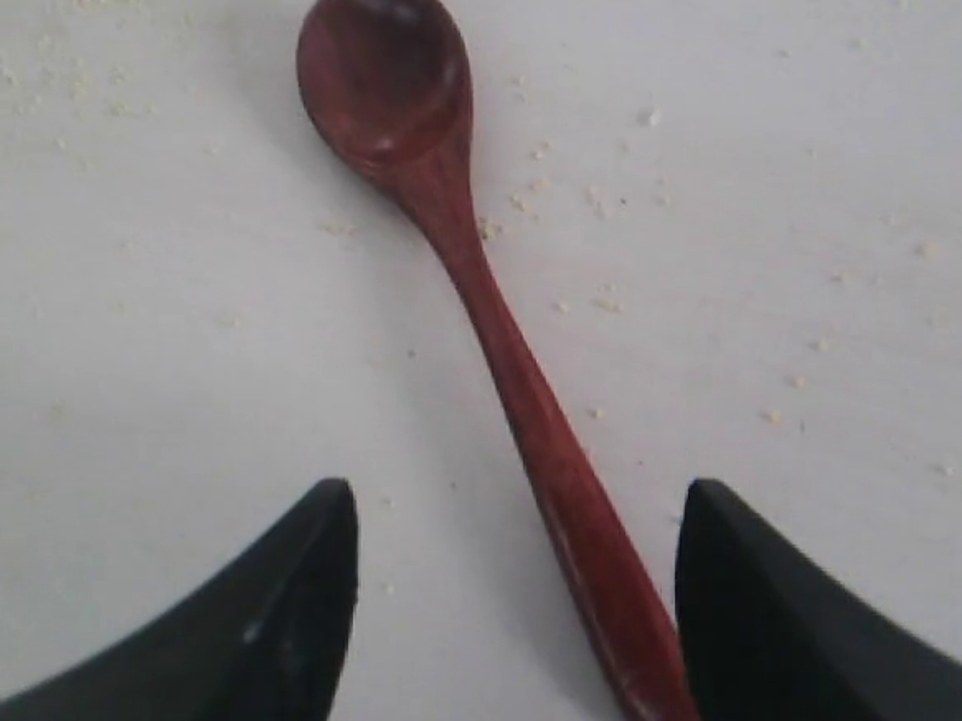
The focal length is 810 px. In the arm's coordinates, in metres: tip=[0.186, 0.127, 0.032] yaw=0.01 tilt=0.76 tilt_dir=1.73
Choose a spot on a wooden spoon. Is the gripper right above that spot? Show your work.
Wooden spoon: at (383, 61)
Going straight down, the gripper lands at: (547, 568)
Offset right in the picture ≈ -0.038 m
Offset up in the picture ≈ 0.115 m
Picture right, in the arm's axes = (cos(yaw), sin(yaw)) = (cos(0.01), sin(0.01)) = (1.000, 0.010)
Picture up, in the arm's axes = (-sin(yaw), cos(yaw)) = (-0.010, 1.000)
Move = offset right × picture right + offset up × picture up = -0.038 × (1.000, 0.010) + 0.115 × (-0.010, 1.000) = (-0.039, 0.115) m
Target = tip + move = (0.186, 0.127) + (-0.039, 0.115) = (0.147, 0.242) m
Distance to move = √((-0.039)² + 0.115²) = 0.121 m
Lined up (within 0.02 m)? 0.121 ≥ 0.02, so no
